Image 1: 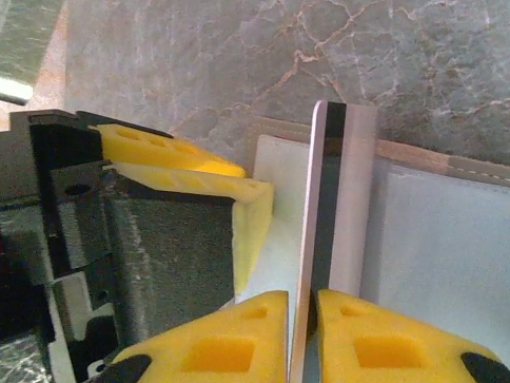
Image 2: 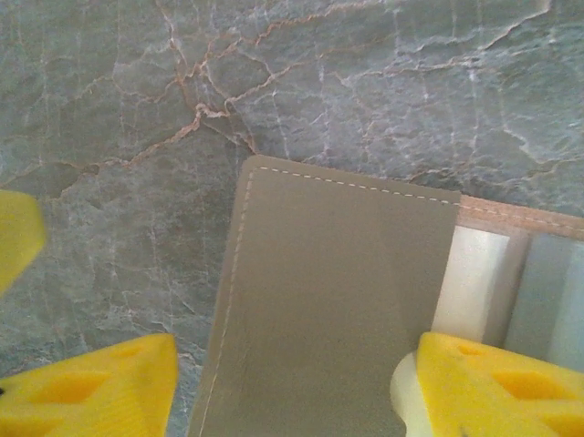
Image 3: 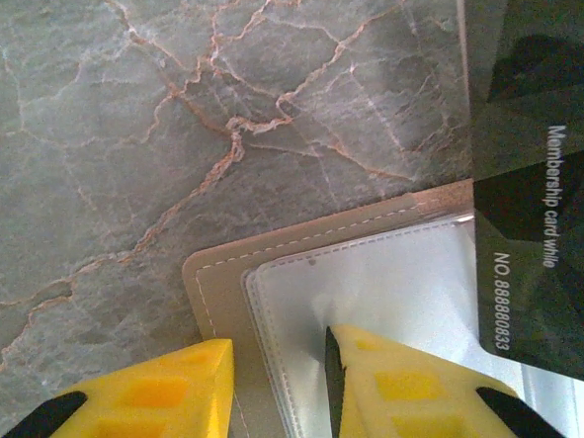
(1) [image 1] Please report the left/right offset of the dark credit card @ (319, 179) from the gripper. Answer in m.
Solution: right by 0.004 metres
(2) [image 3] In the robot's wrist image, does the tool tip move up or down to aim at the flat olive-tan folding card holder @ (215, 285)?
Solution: up
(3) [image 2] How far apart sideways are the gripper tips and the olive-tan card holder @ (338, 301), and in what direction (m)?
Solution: right by 0.010 metres
